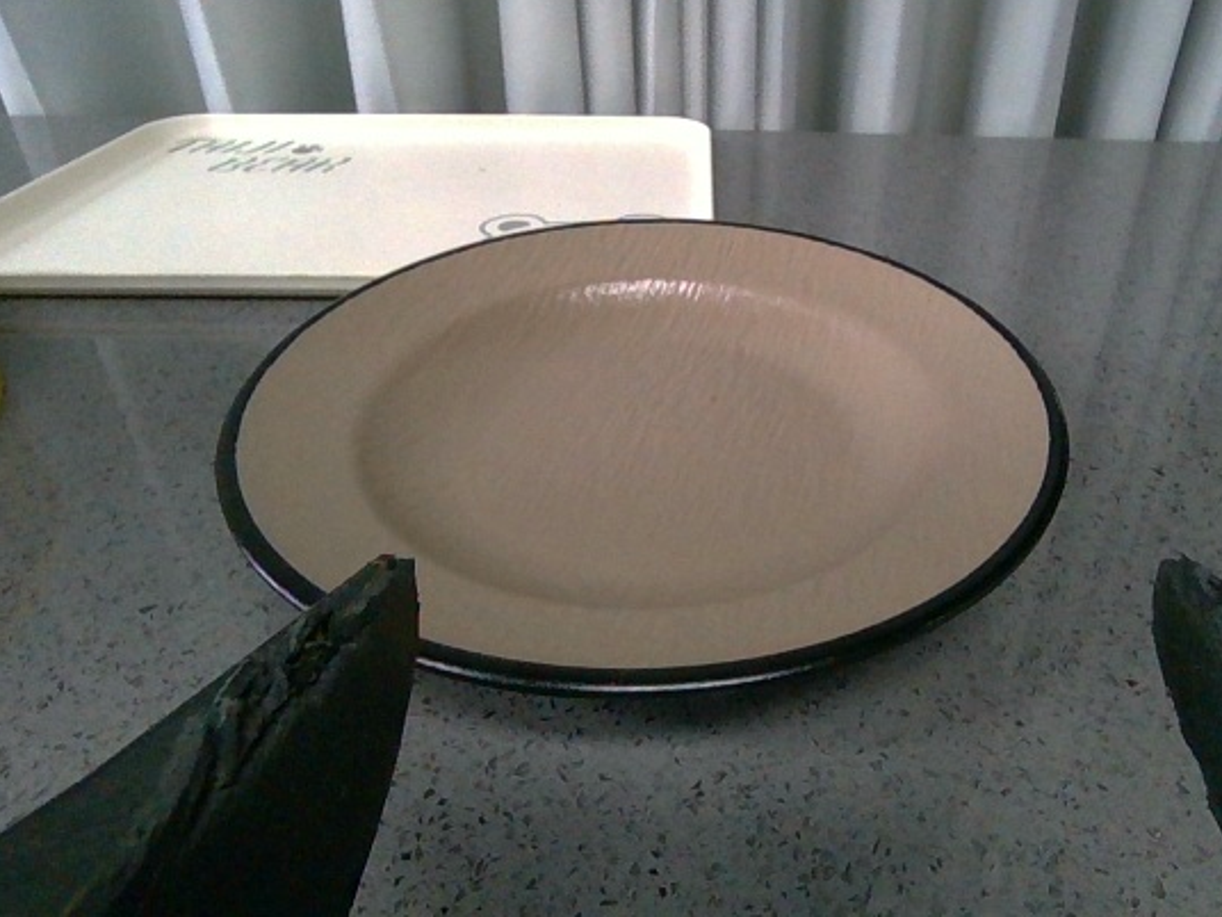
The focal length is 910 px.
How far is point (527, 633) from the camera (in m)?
0.178
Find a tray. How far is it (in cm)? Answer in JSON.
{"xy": [201, 204], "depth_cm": 51.3}
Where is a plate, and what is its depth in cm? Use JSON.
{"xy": [669, 455], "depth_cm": 27.8}
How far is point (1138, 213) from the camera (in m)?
0.516
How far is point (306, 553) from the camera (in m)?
0.195
